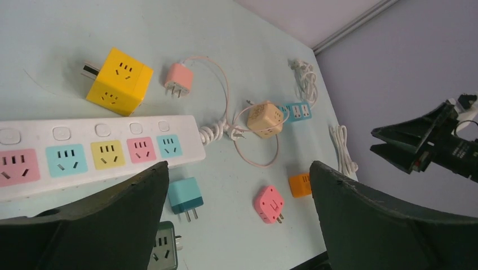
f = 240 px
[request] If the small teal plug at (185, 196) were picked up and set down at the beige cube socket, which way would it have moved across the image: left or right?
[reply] right
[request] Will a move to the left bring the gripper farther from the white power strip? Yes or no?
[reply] no
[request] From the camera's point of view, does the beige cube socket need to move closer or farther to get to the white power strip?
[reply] closer
